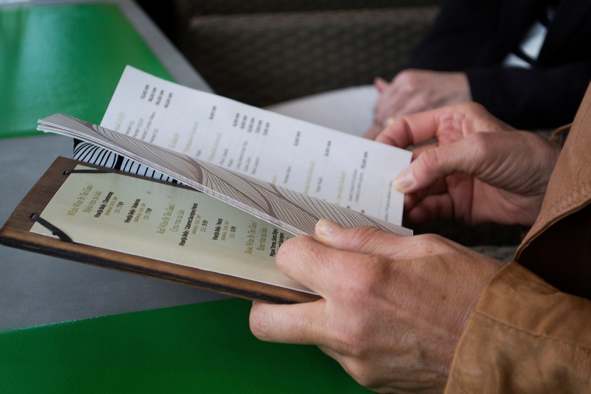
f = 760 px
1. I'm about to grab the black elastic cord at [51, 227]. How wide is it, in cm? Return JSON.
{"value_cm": 0.4}
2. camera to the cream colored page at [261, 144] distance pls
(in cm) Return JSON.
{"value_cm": 60.0}
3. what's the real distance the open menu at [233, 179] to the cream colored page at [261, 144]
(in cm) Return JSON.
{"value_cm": 9.4}
